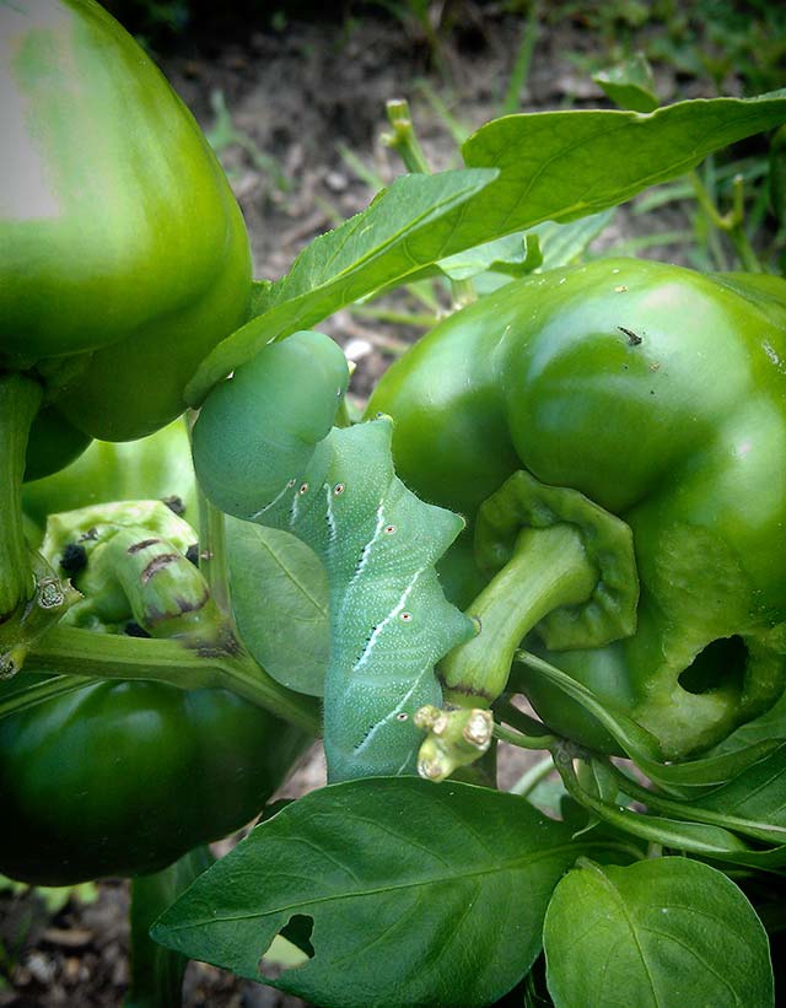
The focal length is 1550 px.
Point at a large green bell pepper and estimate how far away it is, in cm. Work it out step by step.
Pixel: (136, 728)
Opposite edges: (125, 872), (136, 441)
Span in pixels = sqrt((136 - 125)^2 + (872 - 441)^2) = 431 px
True span ≈ 7.2 cm
Depth = focal length * true span / span in pixels = 1550 * 7.2 / 431 = 25.9 cm
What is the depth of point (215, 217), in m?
0.209
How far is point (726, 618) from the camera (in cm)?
22.6
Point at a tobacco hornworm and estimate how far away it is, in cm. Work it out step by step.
Pixel: (348, 534)
Opposite edges: (267, 346), (414, 766)
Span in pixels = sqrt((414 - 267)^2 + (766 - 346)^2) = 445 px
True span ≈ 6.2 cm
Depth = focal length * true span / span in pixels = 1550 * 6.2 / 445 = 21.6 cm
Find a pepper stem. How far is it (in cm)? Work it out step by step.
Pixel: (160, 668)
Opposite edges: (32, 651), (317, 702)
Span in pixels = sqrt((317 - 32)^2 + (702 - 651)^2) = 290 px
True span ≈ 4.4 cm
Depth = focal length * true span / span in pixels = 1550 * 4.4 / 290 = 23.5 cm
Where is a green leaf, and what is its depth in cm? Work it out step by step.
Pixel: (350, 265)
Opposite edges: (186, 391), (493, 170)
Span in pixels = sqrt((493 - 186)^2 + (391 - 170)^2) = 378 px
True span ≈ 5.0 cm
Depth = focal length * true span / span in pixels = 1550 * 5.0 / 378 = 20.5 cm
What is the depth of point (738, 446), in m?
0.223
